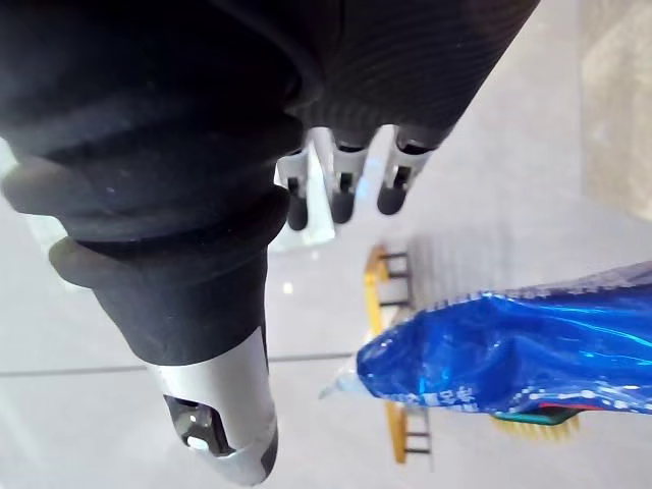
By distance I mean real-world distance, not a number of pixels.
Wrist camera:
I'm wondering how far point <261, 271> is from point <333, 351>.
510 millimetres
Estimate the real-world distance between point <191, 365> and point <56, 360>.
961 millimetres
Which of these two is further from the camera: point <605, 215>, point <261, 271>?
point <605, 215>
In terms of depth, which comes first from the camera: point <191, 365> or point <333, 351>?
point <191, 365>
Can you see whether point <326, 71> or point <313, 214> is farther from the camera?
point <313, 214>
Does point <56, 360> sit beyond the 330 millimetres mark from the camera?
yes
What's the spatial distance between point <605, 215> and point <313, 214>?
363 millimetres
